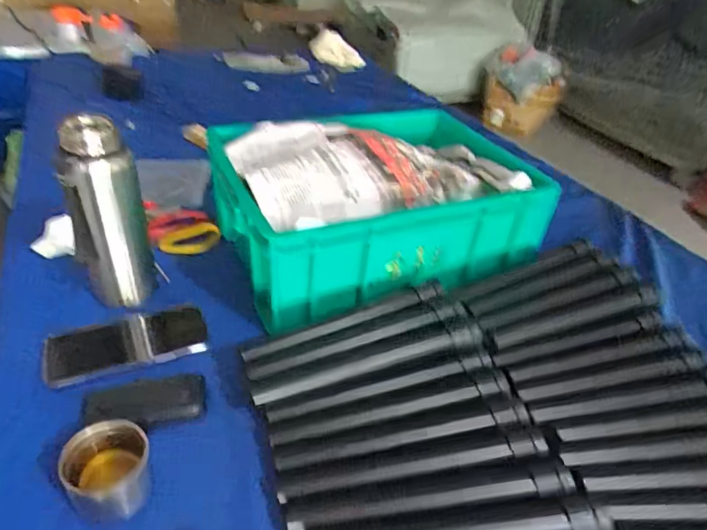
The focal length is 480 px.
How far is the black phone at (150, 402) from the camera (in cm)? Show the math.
Edges: (80, 413), (205, 396)
Real size across the view ≈ 12.2 cm
Size in pixels = √((205 - 80)² + (413 - 396)²) = 126 px
Depth = focal length · real size / size in pixels = 480 · 12.2 / 126 = 46.5 cm
